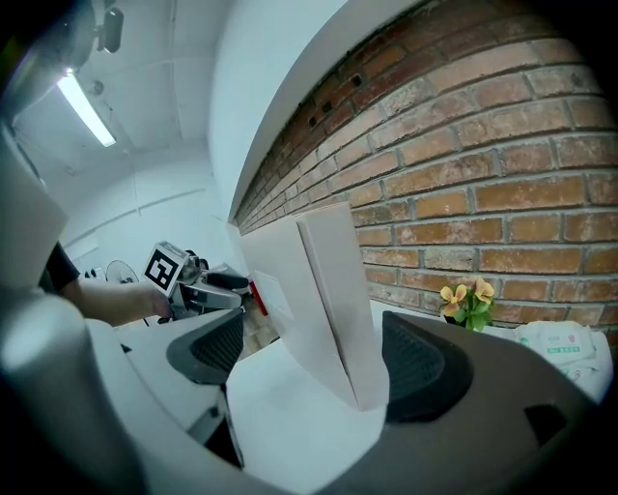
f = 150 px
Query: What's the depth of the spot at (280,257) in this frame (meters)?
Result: 0.119
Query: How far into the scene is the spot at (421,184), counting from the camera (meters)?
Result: 0.245
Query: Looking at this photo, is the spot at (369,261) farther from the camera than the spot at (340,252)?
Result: yes
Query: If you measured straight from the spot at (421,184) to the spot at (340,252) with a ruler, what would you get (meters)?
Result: 0.281
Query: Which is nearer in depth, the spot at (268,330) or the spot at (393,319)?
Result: spot at (393,319)
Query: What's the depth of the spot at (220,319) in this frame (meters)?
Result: 0.067
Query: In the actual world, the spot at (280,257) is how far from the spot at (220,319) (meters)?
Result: 0.064
